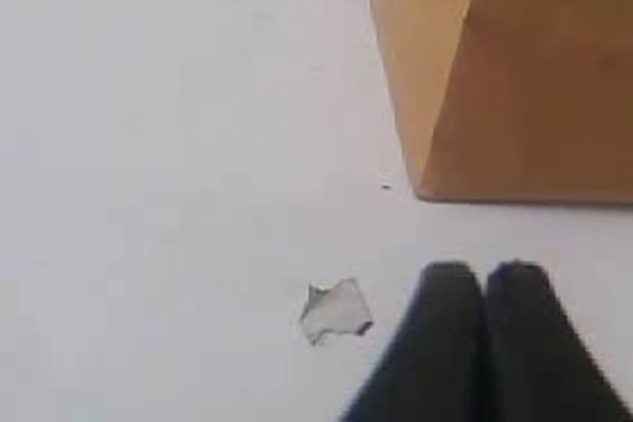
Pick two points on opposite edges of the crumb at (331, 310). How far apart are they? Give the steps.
True size ≈ 1.9 cm
Opposite edges: (300, 318), (366, 303)
Size in the image = √((366 - 300)² + (318 - 303)²) = 68 px
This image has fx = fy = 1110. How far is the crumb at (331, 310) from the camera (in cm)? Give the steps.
Depth = focal length × true size / size in the image = 1110 × 1.9 / 68 = 31.0 cm
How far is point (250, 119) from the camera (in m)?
0.37
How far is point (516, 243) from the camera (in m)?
0.35
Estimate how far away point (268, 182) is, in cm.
34.8
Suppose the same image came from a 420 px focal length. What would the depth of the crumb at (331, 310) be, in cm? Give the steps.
Depth = focal length × true size / size in the image = 420 × 1.9 / 68 = 11.7 cm
